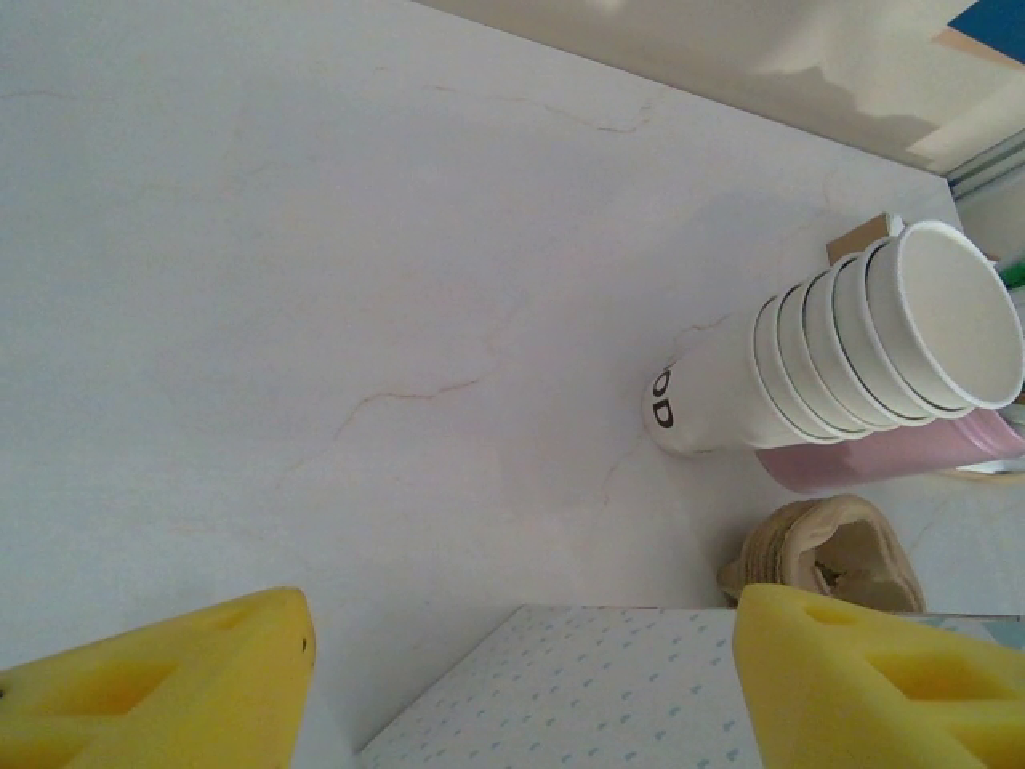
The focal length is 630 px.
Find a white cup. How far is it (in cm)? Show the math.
Location: (940, 308)
Edges: (899, 235), (993, 407)
Apparent span = sqrt((993 - 899)**2 + (407 - 235)**2) = 196 px
Actual span ~ 8.4 cm
Distance = focal length * actual span / apparent span = 630 * 8.4 / 196 = 27.0 cm
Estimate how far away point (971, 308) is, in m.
0.29
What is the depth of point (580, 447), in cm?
39.1
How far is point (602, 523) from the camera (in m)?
0.38
